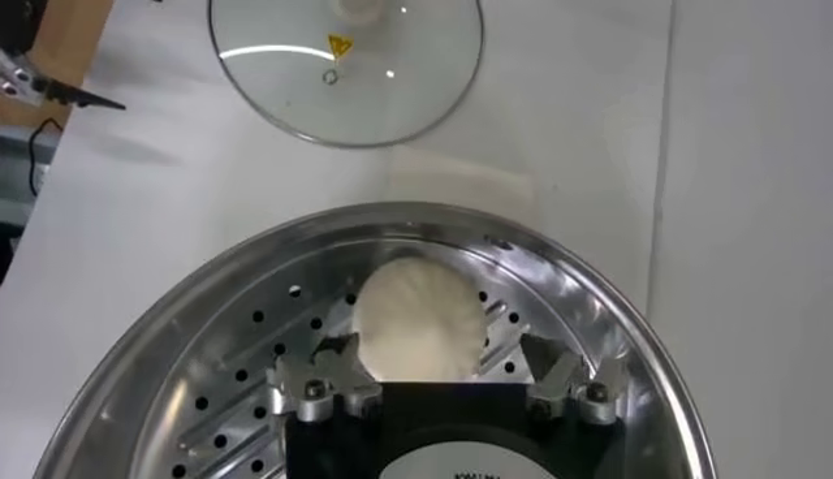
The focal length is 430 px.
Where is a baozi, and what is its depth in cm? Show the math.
Location: (417, 319)
Opposite edges: (353, 318), (486, 318)
Size in the image = 486 − 353 = 133 px
Real size ≈ 7.2 cm
Depth = focal length × real size / size in the image = 430 × 7.2 / 133 = 23.3 cm
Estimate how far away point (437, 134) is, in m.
0.448
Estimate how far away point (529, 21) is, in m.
0.494
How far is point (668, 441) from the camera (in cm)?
21.5
